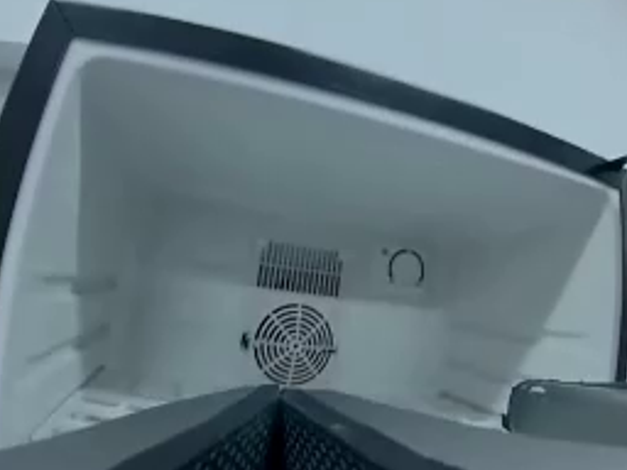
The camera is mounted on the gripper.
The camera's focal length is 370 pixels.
Is the fan grille's width under 3.5cm? Answer yes or no. no
